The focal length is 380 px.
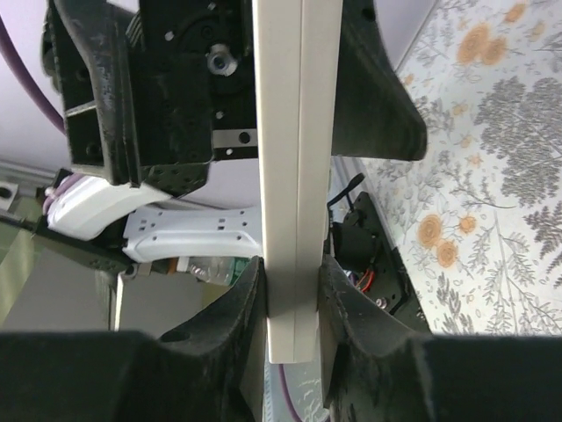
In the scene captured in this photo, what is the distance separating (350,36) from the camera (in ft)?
0.519

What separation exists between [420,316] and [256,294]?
35.5 cm

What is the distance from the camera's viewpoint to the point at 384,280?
47.7 cm

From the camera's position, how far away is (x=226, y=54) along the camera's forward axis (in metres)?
0.189

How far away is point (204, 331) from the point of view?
0.243 ft

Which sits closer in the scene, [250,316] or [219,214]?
[250,316]

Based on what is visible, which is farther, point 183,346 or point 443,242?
point 443,242

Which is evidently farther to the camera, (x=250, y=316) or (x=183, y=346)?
(x=250, y=316)

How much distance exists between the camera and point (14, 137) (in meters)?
0.721

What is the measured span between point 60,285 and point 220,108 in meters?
2.445

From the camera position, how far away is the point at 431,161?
0.450 metres

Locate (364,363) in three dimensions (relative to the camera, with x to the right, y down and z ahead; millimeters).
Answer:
(12, 22, 55)

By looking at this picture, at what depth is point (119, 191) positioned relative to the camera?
0.382 metres

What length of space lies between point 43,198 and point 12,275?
354.0cm

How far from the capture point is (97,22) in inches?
5.15

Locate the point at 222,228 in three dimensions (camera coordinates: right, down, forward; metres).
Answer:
(-0.072, 0.021, 0.474)

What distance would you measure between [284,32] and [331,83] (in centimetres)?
1.7

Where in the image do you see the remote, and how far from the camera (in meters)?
(292, 131), 0.105 meters
